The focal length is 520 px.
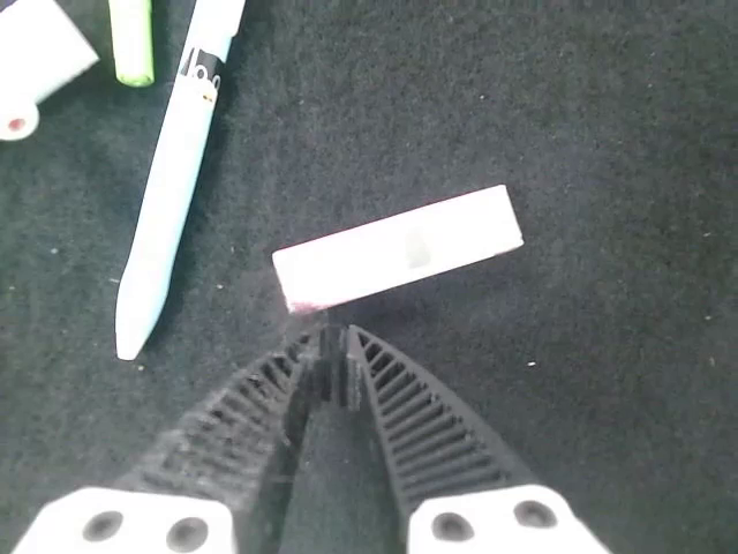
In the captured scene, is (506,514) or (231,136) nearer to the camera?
(506,514)

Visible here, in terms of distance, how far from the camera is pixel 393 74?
0.496ft

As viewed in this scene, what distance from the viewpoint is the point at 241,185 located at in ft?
0.487

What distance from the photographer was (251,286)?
14.6 cm

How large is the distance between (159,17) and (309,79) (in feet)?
0.153

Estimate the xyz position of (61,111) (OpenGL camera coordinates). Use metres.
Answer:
(-0.090, 0.047, -0.149)

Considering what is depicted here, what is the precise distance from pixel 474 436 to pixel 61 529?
6.6 centimetres

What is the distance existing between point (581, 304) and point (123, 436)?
132 mm

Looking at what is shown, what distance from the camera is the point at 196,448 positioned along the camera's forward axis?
9.1 cm

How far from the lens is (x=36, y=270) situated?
0.144 m

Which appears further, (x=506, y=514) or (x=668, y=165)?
(x=668, y=165)

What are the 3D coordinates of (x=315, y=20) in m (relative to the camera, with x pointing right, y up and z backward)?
(-0.018, 0.073, -0.149)

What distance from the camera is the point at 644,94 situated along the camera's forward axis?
0.153 metres

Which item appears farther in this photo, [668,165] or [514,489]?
[668,165]

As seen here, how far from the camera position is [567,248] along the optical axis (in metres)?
0.149

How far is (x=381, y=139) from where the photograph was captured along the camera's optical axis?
0.150m

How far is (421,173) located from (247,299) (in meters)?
0.061

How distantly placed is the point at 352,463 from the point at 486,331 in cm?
5.3

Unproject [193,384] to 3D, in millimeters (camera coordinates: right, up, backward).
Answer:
(-51, -30, -144)

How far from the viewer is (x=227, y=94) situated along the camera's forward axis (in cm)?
15.0

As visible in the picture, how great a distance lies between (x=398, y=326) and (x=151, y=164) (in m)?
0.083
